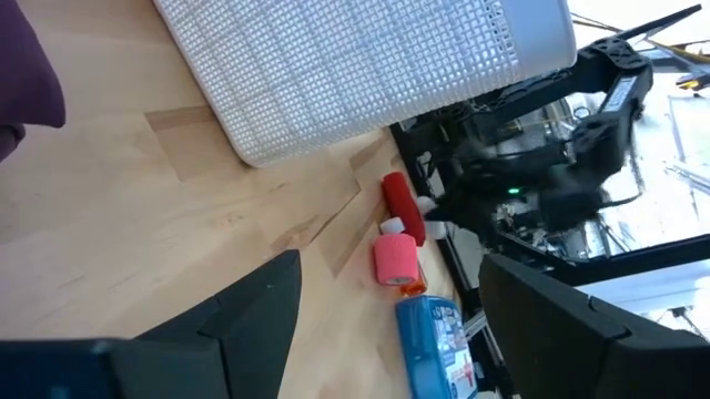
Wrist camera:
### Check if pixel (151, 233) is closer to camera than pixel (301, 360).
yes

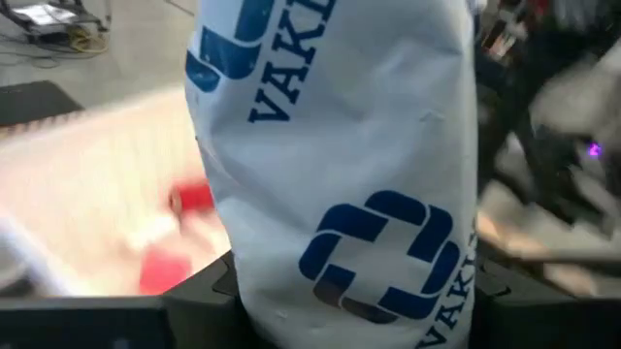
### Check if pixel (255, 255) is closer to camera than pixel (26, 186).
yes

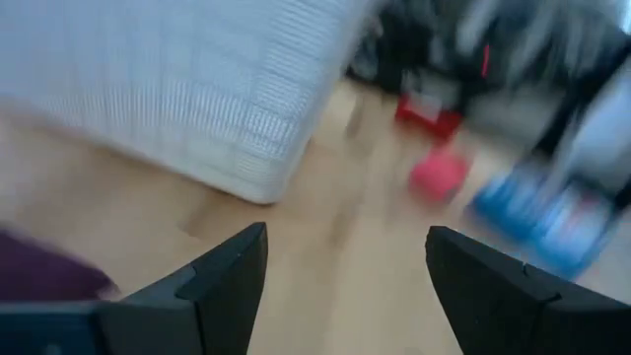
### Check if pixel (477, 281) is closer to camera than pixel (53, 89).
yes

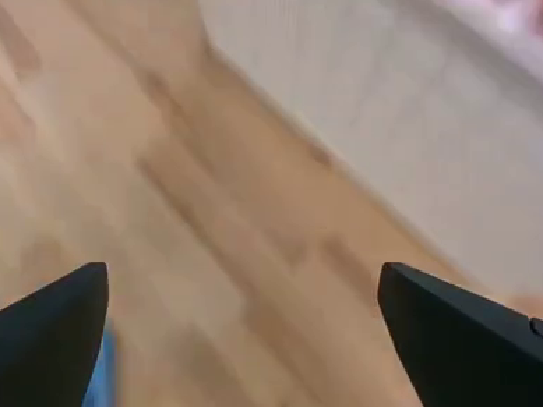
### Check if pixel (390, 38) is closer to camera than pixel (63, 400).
no

